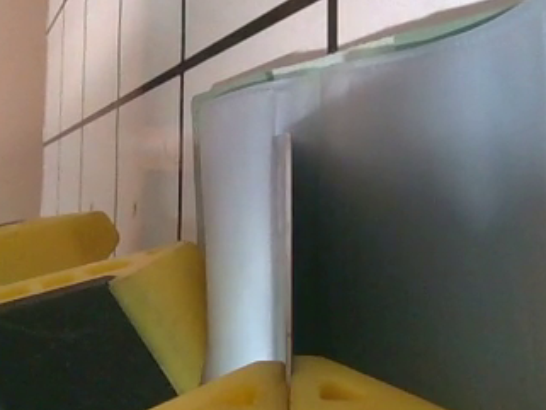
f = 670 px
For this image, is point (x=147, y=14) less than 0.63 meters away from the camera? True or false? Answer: true
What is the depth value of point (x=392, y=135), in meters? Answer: about 0.102 meters
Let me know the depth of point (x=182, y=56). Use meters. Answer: about 0.221 meters
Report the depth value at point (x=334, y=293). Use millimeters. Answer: about 122 millimeters
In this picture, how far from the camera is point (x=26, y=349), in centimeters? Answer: about 13.7 centimeters
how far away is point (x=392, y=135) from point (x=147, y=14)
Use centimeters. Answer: about 19.0 centimeters
